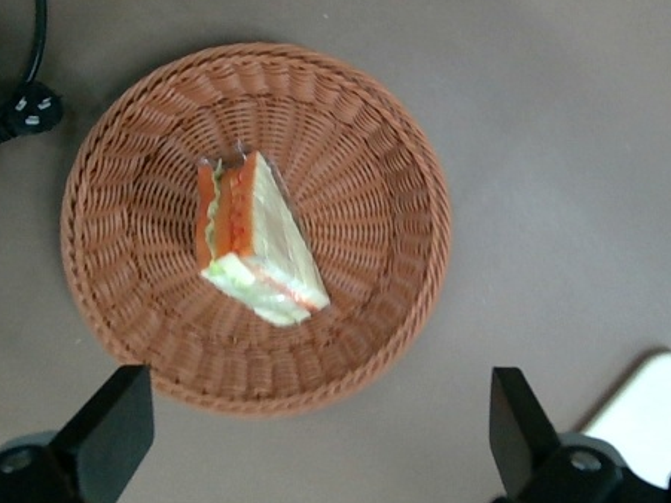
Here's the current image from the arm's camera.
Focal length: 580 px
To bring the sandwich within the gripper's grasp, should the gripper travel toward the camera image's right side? No.
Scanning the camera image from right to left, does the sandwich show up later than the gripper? Yes.
